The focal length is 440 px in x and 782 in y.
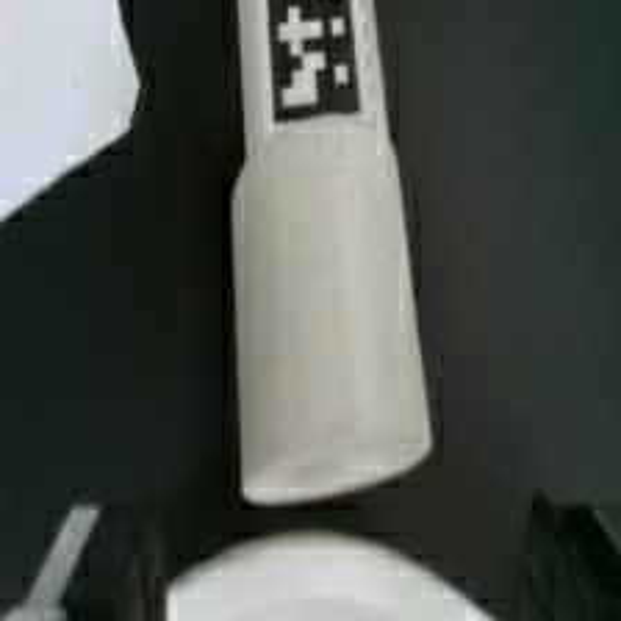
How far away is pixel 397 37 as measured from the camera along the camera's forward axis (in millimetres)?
142

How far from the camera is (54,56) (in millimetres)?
132

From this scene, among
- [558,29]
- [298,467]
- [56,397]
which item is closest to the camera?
[298,467]

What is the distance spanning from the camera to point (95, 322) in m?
0.12

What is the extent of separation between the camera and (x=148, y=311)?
0.416 feet

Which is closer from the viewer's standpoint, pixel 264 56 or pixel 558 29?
pixel 264 56

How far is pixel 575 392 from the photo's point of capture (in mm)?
134

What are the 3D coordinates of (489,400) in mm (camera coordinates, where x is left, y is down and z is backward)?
(-52, 16, -131)

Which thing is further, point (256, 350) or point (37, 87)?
point (37, 87)

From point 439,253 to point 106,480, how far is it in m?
0.10

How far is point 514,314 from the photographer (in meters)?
0.14

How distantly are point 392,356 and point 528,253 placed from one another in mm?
75

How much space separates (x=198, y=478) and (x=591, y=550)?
9.3 cm

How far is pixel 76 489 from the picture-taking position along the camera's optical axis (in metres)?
0.12

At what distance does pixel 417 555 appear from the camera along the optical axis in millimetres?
125

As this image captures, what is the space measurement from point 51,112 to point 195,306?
54 mm

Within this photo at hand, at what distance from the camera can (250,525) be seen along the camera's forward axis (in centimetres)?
12.2

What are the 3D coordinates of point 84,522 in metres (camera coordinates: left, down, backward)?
(0.039, 0.021, -0.074)

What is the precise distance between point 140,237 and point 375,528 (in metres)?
0.08

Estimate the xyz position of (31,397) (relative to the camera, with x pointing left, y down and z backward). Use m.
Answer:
(0.078, 0.014, -0.122)

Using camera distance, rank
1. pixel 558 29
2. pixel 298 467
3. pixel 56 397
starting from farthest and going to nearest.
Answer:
pixel 558 29 > pixel 56 397 > pixel 298 467

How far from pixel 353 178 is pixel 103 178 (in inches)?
3.18
